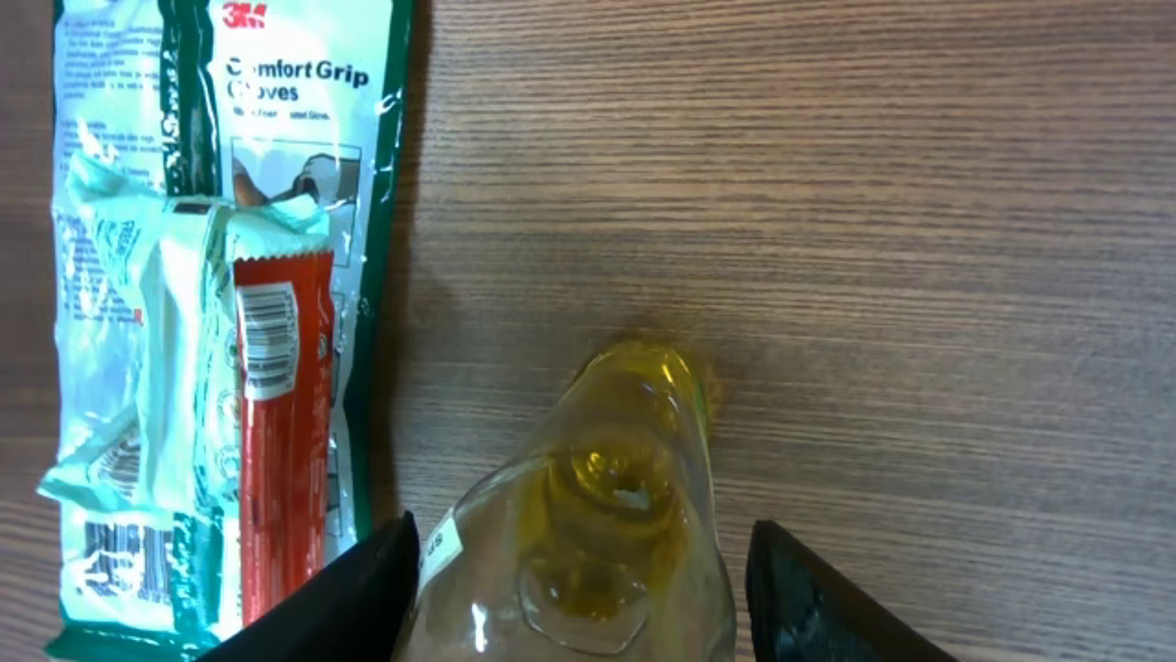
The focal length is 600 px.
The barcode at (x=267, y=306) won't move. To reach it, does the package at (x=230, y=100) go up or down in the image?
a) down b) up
a

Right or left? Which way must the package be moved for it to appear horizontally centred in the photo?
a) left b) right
b

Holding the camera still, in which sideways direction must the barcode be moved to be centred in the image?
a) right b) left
a

